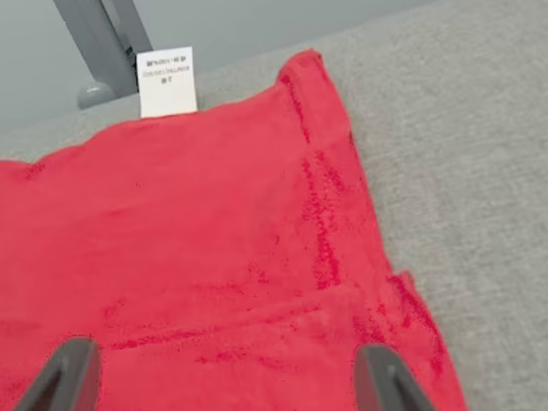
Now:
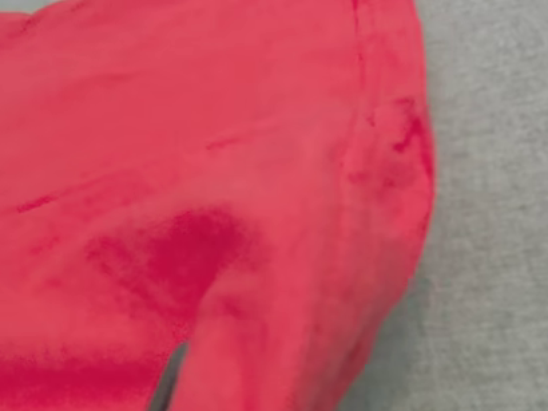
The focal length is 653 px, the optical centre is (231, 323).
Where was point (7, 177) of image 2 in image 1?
out of view
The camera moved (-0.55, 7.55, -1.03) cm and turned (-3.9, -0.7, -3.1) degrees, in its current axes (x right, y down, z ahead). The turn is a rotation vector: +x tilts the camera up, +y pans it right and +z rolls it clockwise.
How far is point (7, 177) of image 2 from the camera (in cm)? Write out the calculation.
In image 1: out of view, so can't triangulate
Depth ≈ 18.7 cm
